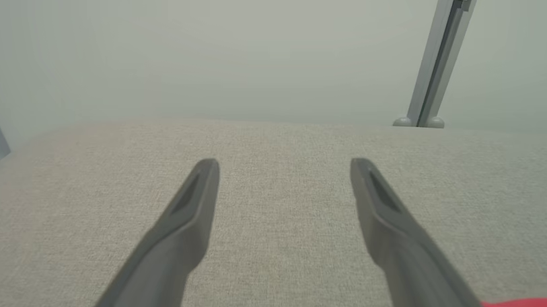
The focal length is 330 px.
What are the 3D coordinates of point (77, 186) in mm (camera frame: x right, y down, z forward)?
(-183, 31, 315)

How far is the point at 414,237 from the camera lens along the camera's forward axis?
73mm

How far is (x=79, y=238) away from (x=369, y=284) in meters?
0.220

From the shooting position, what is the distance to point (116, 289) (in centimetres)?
6.5

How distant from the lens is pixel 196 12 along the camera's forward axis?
2.040ft

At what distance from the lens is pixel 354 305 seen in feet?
0.685

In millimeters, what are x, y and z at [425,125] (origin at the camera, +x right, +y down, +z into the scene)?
(350, -64, 733)

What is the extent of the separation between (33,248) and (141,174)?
0.342 feet

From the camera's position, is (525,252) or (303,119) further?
(303,119)

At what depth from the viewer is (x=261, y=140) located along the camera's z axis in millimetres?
384

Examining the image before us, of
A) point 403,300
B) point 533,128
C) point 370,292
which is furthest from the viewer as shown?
point 533,128

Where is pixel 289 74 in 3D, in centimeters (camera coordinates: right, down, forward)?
(3.5, -16.3, 67.8)

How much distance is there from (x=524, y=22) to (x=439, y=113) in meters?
0.237

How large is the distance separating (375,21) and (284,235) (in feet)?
1.674

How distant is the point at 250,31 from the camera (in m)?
0.635

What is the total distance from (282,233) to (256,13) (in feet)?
1.595

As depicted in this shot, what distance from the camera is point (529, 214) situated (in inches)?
10.73

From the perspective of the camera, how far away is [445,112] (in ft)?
2.346

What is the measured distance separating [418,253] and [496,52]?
739 millimetres

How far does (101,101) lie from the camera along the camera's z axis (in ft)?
2.417

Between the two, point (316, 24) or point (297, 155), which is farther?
point (316, 24)

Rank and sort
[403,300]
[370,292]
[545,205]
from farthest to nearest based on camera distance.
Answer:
[545,205], [370,292], [403,300]

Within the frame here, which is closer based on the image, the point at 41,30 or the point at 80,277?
the point at 80,277
